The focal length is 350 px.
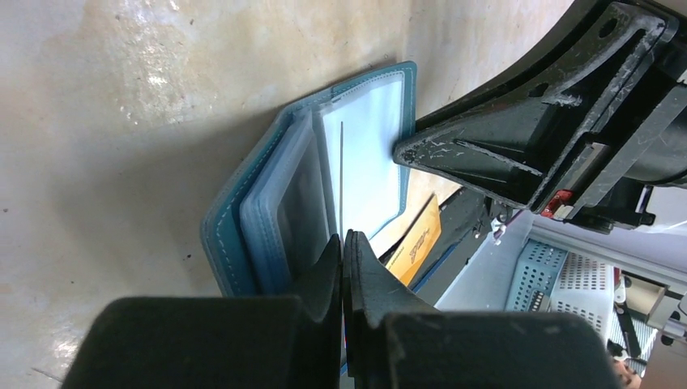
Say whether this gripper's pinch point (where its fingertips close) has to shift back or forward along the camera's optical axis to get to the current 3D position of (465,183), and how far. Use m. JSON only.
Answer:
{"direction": "forward", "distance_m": 0.052}

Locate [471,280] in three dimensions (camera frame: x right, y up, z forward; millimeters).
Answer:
(168, -118, 479)

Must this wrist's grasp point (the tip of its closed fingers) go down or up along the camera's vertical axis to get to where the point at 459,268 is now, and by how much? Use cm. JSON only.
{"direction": "down", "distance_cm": 6.6}

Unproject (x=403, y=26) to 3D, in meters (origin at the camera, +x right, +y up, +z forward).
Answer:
(0.029, 0.091, 0.188)

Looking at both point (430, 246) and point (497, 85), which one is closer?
point (497, 85)

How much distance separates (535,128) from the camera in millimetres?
179

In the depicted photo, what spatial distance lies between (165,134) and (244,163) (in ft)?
0.08

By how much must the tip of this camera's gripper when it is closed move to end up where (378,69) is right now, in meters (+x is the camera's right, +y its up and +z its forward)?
(0.015, 0.082, 0.026)

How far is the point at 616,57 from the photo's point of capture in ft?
0.47

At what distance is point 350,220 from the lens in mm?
196

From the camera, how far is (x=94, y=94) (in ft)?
0.29

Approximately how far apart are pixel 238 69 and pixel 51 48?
5.1 centimetres

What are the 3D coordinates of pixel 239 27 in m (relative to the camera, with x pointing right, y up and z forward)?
(-0.037, 0.055, 0.116)

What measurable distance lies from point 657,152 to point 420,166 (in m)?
0.11

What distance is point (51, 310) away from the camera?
0.10m

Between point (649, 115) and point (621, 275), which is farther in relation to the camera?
point (621, 275)

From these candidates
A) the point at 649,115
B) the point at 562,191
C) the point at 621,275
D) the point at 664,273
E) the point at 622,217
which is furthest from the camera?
the point at 621,275

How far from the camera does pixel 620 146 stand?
0.16 meters

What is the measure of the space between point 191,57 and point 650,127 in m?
0.18

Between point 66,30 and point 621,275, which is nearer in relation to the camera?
point 66,30

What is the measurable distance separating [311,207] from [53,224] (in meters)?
0.08

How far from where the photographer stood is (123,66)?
9.3cm

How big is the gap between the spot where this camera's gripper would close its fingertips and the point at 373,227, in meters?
0.07

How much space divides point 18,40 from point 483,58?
29.5 centimetres

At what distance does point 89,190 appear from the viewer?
95mm

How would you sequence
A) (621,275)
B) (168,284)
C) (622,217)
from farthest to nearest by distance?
(621,275)
(622,217)
(168,284)

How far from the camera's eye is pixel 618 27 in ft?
0.45
